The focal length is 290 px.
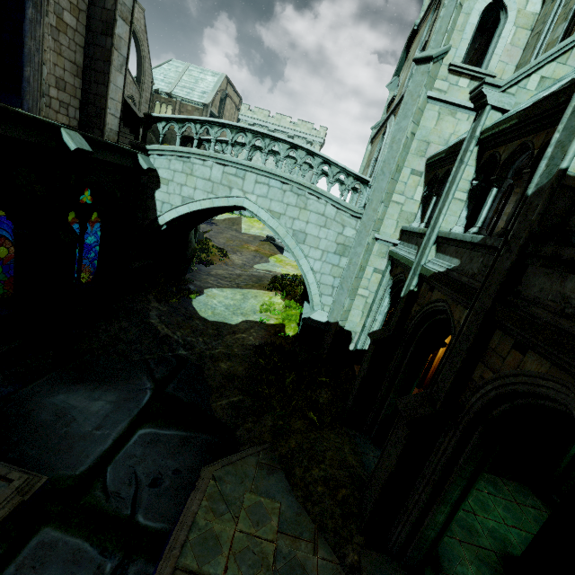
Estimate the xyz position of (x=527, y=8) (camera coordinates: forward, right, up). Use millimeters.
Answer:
(8641, 7223, 8384)

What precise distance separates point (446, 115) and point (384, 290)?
20.2 ft

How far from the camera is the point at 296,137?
45.4m

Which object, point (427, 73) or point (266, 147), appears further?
point (266, 147)

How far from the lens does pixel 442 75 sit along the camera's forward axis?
30.4 feet

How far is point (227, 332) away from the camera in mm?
12742

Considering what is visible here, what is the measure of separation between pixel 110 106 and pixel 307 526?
1452 cm

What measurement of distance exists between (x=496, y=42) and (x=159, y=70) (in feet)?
169

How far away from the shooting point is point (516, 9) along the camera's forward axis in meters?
8.66

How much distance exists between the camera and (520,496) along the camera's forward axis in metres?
7.97

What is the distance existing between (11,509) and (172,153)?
10.7 metres

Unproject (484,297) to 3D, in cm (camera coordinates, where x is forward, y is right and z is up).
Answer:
(460, 315, -17)

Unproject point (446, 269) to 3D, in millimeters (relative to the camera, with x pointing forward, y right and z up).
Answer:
(6422, 3542, 411)

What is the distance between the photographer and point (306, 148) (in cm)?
1055

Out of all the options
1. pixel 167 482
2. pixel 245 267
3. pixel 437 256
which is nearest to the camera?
pixel 167 482

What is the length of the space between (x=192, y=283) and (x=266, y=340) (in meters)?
6.82

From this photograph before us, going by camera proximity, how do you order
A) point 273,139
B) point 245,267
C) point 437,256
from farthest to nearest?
1. point 245,267
2. point 273,139
3. point 437,256

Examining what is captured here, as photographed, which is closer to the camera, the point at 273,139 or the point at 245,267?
the point at 273,139

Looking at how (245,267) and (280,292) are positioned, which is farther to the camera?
(245,267)

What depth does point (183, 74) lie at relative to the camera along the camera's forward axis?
44594 millimetres

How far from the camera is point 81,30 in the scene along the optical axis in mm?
9969

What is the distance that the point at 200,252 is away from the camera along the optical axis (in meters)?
23.3

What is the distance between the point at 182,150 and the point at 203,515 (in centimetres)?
1107
